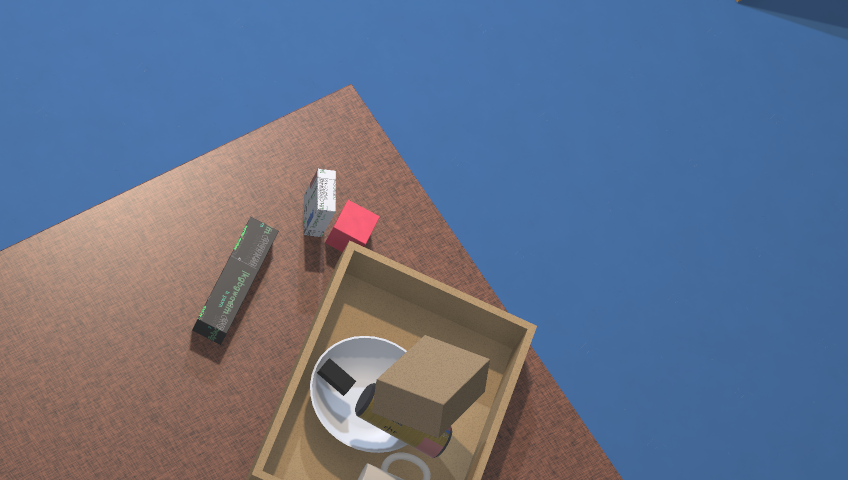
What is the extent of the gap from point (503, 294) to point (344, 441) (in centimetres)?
134.9

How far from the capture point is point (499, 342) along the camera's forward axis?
3.938m

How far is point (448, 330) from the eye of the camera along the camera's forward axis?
12.874 feet

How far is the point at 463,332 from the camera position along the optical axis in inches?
154.70

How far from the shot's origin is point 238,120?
5.069 metres

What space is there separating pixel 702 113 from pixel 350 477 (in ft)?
5.995

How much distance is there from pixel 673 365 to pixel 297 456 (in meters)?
1.483

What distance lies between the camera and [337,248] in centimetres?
393.2

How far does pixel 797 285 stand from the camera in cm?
525.6

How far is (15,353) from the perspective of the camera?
3.722m

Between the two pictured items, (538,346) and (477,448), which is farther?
(538,346)

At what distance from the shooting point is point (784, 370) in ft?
16.936

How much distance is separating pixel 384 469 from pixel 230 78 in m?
1.542

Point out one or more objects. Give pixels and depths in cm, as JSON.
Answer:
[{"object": "block", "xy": [336, 377], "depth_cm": 378.6}, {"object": "cube", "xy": [352, 226], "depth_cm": 389.8}]

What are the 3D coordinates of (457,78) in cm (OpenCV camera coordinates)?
(6.6, -31.7, 524.8)

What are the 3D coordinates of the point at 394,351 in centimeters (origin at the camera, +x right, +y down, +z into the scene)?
(-4.2, 16.1, 384.6)

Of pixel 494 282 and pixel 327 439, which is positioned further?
pixel 494 282
